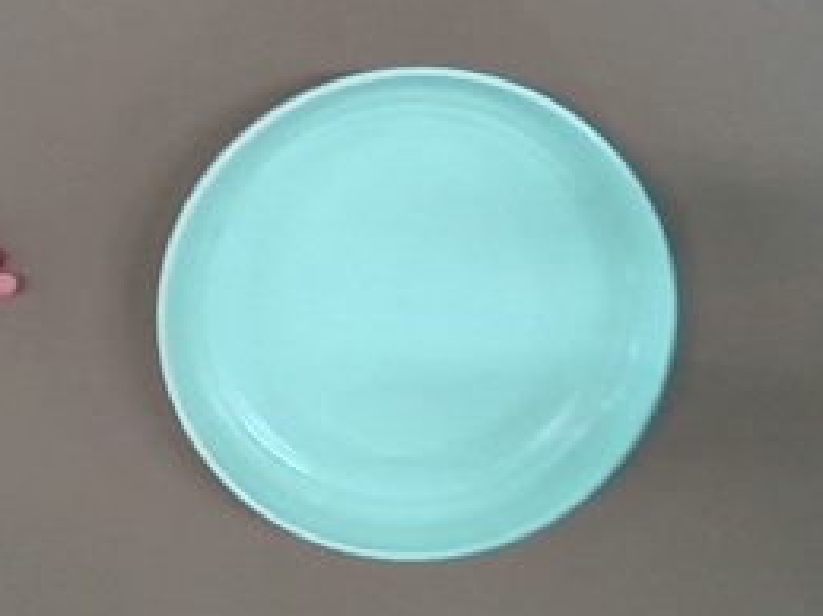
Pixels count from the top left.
Tell me if the blue plate at 417,277 would slide into a 80 millimetres opening without touching the sides. (Y/N) -> N
please estimate depth for the blue plate at 417,277 -> 489 millimetres
